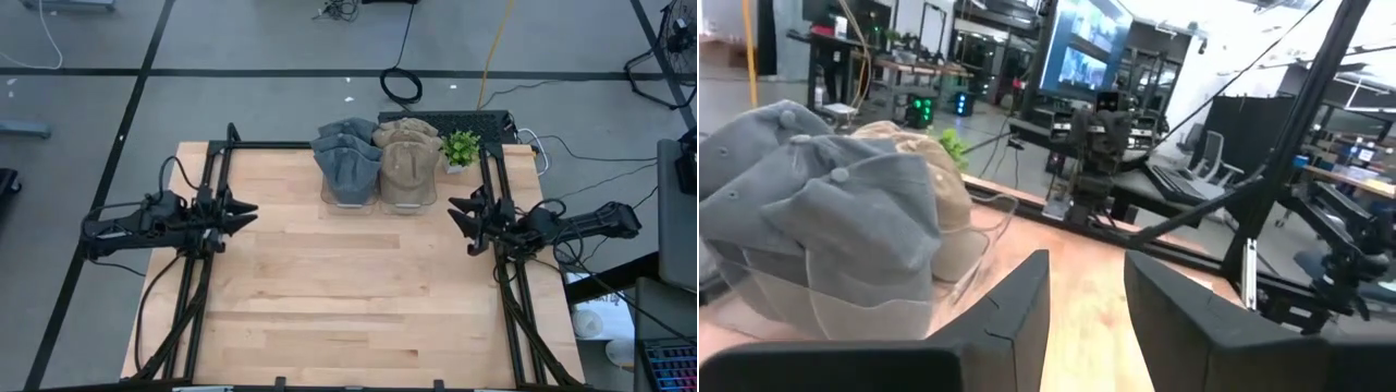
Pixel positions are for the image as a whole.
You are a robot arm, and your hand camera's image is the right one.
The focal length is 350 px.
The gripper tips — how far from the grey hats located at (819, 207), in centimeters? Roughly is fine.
24cm.

